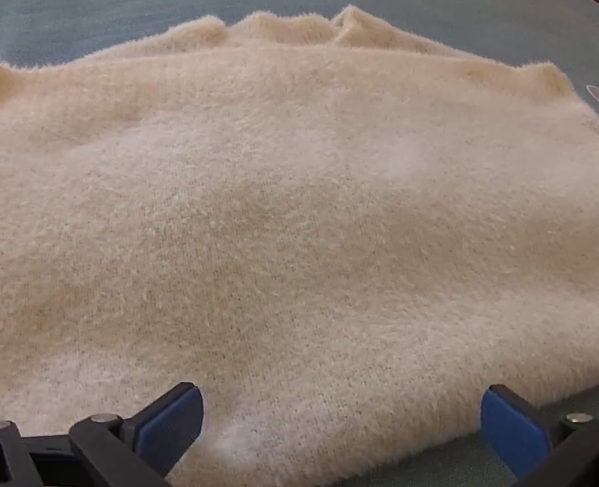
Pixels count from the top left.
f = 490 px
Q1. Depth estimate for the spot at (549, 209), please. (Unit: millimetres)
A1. 233

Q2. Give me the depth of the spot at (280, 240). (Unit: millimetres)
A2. 196

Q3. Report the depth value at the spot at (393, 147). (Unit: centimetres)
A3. 24

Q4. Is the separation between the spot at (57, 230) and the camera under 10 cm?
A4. no

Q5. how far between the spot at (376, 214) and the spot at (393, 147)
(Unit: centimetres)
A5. 5

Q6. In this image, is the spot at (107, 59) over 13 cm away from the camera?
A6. yes

